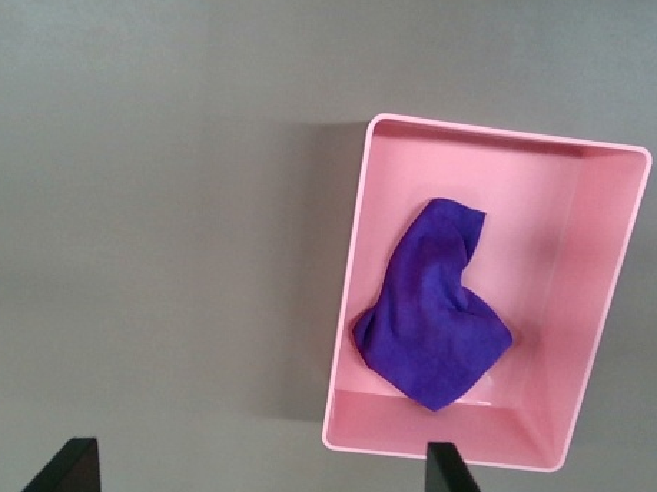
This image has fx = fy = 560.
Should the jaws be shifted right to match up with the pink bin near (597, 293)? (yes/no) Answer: Yes
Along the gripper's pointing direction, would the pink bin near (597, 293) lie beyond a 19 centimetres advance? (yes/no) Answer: Yes
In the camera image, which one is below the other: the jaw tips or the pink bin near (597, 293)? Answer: The jaw tips
